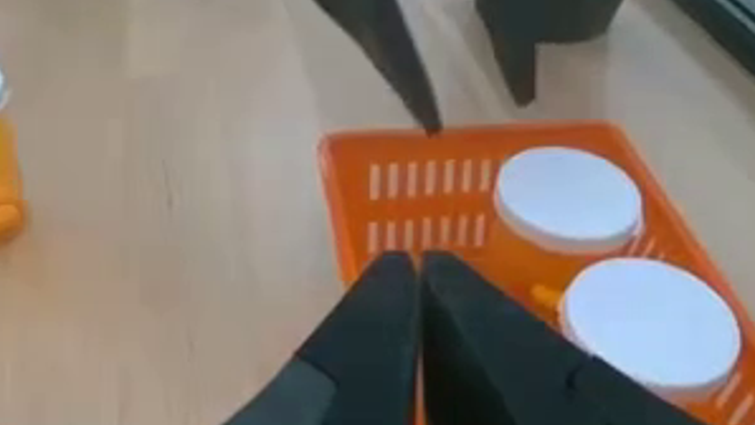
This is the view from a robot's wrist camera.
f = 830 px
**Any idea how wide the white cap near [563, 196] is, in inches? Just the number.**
1.8

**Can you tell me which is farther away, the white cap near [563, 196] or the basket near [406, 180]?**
basket

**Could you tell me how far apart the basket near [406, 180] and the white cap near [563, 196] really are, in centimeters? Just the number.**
6.2

